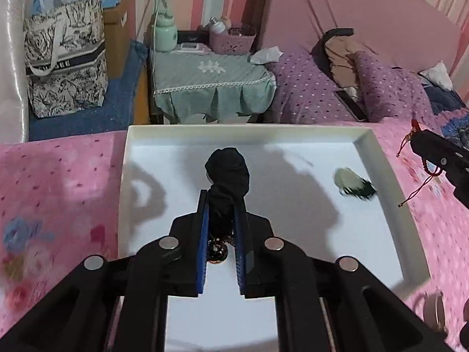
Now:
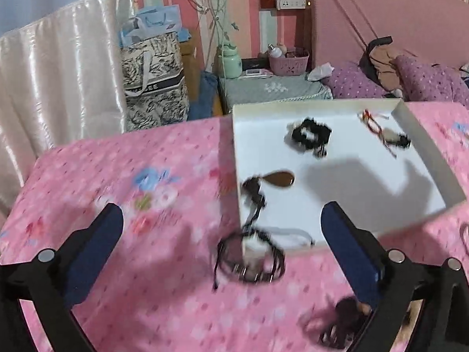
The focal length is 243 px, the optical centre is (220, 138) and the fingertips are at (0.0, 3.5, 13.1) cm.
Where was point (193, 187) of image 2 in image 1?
[70, 253]
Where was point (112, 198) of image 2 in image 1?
out of view
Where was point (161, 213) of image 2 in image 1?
[36, 286]
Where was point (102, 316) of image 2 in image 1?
out of view
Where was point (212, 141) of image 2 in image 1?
[100, 176]
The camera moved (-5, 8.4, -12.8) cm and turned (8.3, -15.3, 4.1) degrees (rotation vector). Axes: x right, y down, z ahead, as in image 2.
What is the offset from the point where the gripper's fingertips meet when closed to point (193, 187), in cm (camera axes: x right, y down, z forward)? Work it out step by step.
In image 1: (70, 253)
Lens distortion: too large to triangulate
Depth ≈ 32.8 cm
Right of the camera = (x − centre x) × depth / focal length = (193 − 220) × 32.8 / 243 = -3.6 cm
Down from the camera = (y − centre y) × depth / focal length = (187 − 138) × 32.8 / 243 = 6.6 cm
Offset = (right, down, depth) − fingertips = (-3.6, 6.6, 32.8) − (0.0, 3.5, 13.1) = (-3.6, 3.1, 19.7) cm
Between the fingers? no
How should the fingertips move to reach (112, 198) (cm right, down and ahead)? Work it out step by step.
In image 1: out of view, so can't triangulate
Depth ≈ 31.4 cm
Right of the camera ≈ -15.3 cm
Down from the camera ≈ 8.5 cm
Offset = (right, down, depth) − fingertips = (-15.3, 8.5, 31.4) − (0.0, 3.5, 13.1) = (-15.3, 5.0, 18.3) cm
Between the fingers? no
